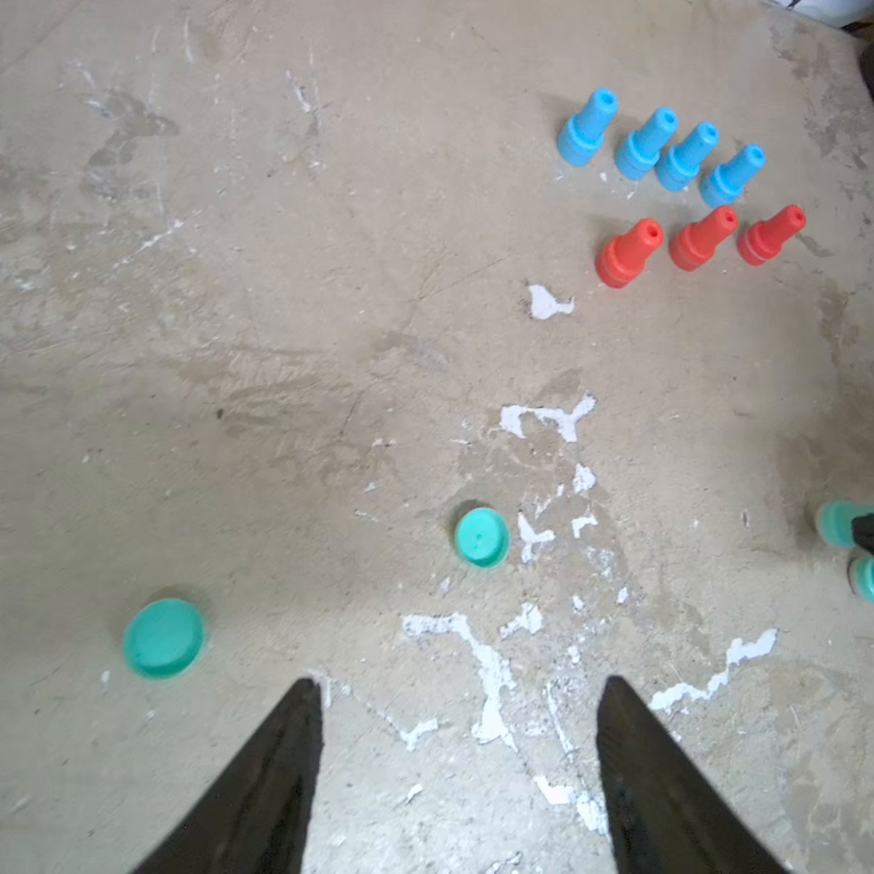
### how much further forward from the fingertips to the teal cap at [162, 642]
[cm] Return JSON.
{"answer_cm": 6.6}

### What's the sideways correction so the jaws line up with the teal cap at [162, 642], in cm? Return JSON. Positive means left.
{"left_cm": 11.2}

